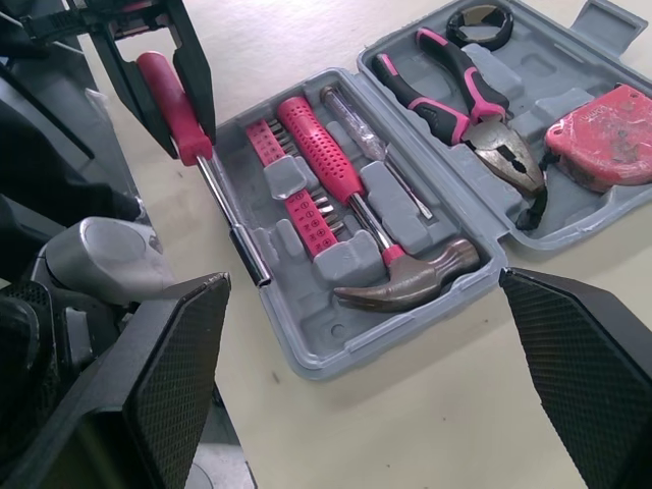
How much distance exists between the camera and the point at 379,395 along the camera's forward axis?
195 millimetres

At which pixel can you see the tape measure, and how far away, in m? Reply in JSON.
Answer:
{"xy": [600, 137], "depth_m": 0.211}

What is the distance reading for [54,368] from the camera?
259 mm

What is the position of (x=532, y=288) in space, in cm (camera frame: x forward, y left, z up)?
(8.7, -4.5, -0.9)

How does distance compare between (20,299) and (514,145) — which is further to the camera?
(20,299)

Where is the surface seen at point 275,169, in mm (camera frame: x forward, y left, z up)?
(260, 33, 49)

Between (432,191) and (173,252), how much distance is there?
0.174 m

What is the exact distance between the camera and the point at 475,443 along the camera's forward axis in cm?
17.6

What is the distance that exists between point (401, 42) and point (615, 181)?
0.586 feet

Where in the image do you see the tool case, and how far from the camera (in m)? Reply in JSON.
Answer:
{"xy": [307, 351], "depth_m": 0.196}

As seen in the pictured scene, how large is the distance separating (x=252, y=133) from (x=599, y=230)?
22.3 centimetres

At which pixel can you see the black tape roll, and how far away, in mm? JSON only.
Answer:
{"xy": [481, 17], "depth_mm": 296}

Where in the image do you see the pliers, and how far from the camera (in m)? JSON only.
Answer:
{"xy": [485, 92], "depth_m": 0.246}

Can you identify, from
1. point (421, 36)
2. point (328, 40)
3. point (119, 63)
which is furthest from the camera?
point (328, 40)

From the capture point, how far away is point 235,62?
363 millimetres

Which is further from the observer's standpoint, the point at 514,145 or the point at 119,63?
the point at 514,145

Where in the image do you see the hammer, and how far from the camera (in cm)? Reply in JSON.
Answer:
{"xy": [326, 154], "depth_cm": 25.5}

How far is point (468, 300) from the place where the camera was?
188 mm

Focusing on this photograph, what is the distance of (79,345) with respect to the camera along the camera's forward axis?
279 mm

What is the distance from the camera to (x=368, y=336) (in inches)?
7.38

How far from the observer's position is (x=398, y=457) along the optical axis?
0.590 feet

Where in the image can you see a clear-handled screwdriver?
(357,126)

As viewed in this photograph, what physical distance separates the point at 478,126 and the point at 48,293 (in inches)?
12.61
